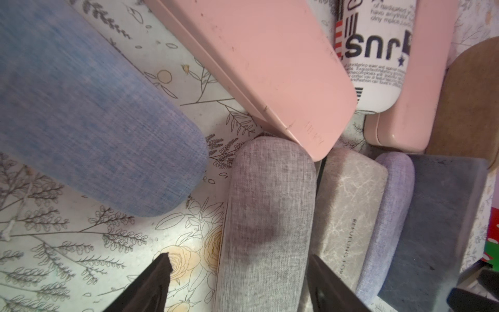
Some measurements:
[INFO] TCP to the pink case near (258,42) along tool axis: 2.4in
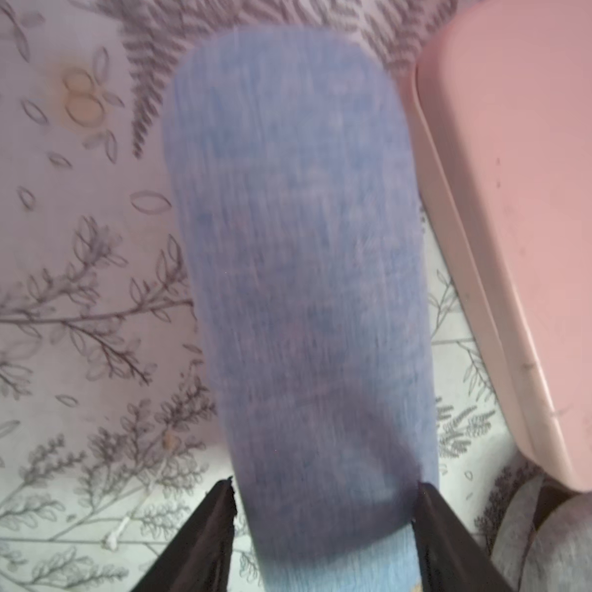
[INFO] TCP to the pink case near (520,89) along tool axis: 1.9in
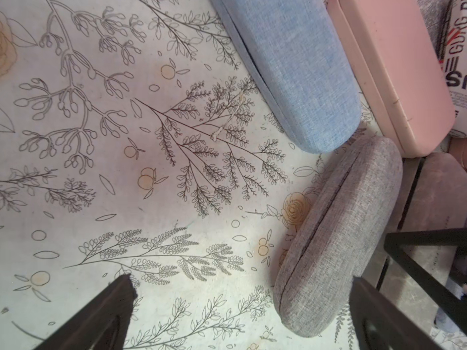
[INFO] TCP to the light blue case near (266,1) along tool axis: 4.1in
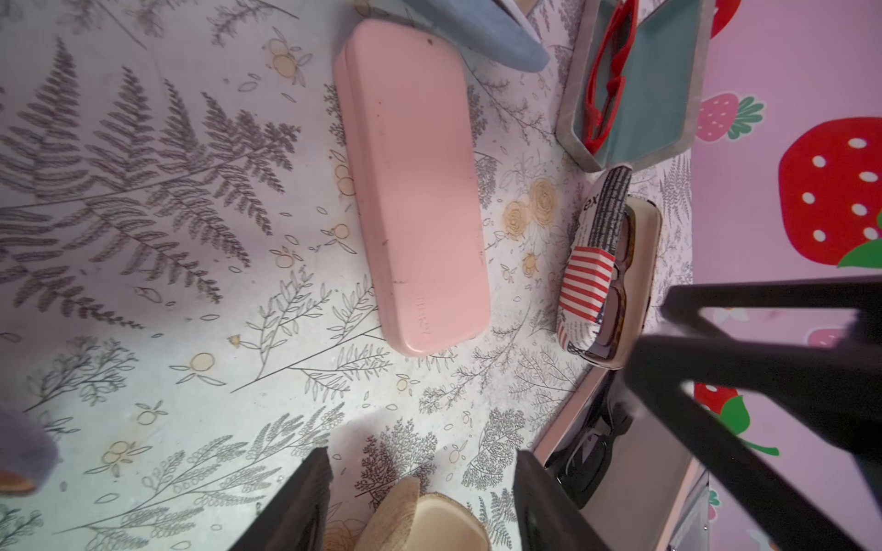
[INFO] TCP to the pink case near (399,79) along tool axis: 4.8in
